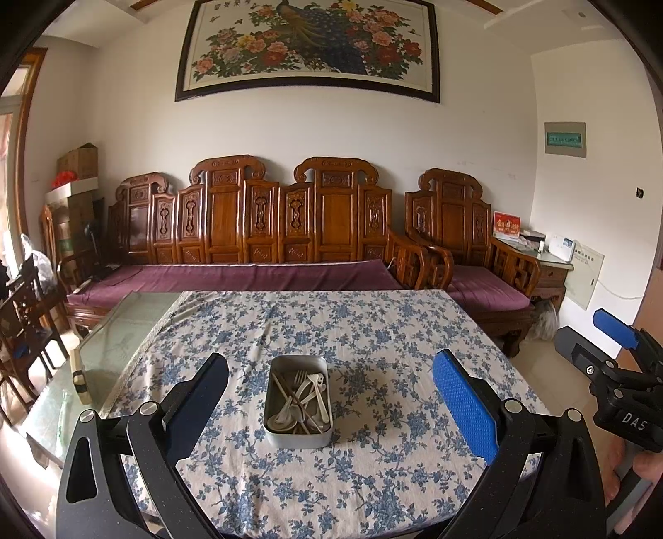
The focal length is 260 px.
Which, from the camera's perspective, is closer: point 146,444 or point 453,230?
point 146,444

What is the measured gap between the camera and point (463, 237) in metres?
1.61

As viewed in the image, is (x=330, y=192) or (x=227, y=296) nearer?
(x=227, y=296)

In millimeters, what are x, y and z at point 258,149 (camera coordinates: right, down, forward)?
(-462, -843, 1417)

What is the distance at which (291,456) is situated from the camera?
14.74 inches

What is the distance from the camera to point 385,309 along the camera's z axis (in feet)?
2.83

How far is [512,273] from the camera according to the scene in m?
1.36

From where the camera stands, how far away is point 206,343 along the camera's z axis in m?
0.64

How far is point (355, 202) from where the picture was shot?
152.3 centimetres

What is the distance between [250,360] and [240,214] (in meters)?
1.14

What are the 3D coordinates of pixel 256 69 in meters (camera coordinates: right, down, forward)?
(-0.480, -1.375, 1.162)

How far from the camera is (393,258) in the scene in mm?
1487

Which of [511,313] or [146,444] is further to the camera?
[511,313]

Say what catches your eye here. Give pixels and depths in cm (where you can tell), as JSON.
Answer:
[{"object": "metal tin", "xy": [298, 433]}, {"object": "carved wooden sofa", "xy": [257, 224], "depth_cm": 150.6}, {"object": "framed peacock painting", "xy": [306, 45]}, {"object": "floral tablecloth", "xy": [393, 331], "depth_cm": 74.2}, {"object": "armchair", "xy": [468, 232], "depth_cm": 160.5}, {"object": "bare glass tabletop", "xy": [120, 327]}]

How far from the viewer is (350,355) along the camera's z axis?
64.4 centimetres

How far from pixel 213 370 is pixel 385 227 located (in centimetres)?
157.3

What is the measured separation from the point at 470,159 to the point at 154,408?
2.03 metres

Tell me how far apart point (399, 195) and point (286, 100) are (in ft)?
3.20
